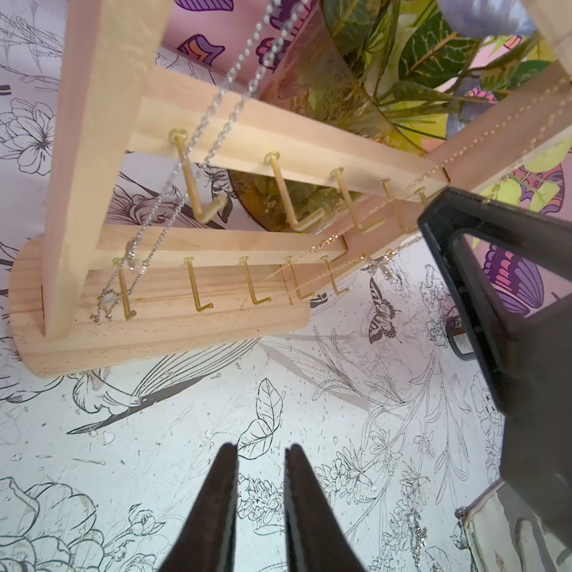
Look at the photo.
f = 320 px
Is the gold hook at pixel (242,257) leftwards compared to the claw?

Yes

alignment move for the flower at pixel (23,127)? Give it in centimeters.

left by 18.6, then up by 7.5

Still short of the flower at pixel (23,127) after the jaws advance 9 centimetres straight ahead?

Yes

